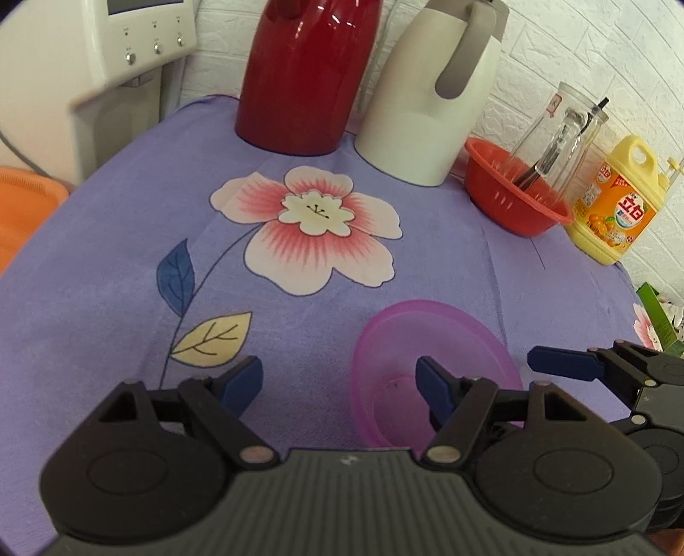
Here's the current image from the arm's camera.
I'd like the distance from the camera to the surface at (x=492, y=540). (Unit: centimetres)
About 3.5 cm.

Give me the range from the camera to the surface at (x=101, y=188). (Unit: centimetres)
About 19.9 cm.

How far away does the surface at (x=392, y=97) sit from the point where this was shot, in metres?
About 0.305 m.

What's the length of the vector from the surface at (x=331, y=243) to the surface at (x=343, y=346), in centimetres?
About 8.8 cm.

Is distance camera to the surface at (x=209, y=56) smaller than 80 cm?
Yes.

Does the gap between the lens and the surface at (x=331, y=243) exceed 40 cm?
No.

